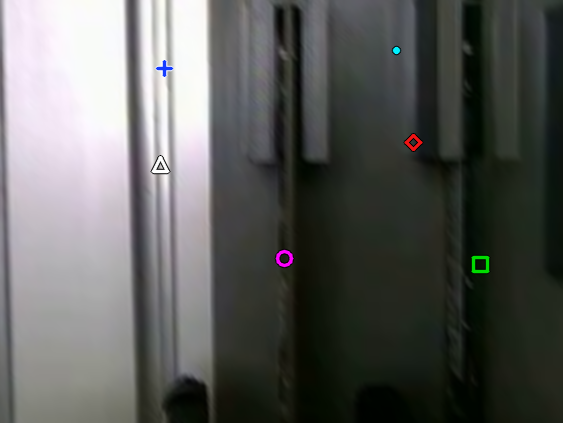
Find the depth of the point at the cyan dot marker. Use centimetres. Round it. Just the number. 17
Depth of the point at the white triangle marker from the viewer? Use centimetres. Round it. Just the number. 19
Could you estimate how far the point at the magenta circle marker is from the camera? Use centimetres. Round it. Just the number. 17
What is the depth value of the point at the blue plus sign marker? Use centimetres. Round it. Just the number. 18
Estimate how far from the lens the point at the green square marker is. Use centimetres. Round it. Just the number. 17
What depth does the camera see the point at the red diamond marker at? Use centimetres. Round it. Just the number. 17
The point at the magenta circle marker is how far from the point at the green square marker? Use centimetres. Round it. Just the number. 4
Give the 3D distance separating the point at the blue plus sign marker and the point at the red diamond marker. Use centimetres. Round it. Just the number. 6
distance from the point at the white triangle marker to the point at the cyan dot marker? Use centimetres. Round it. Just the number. 6
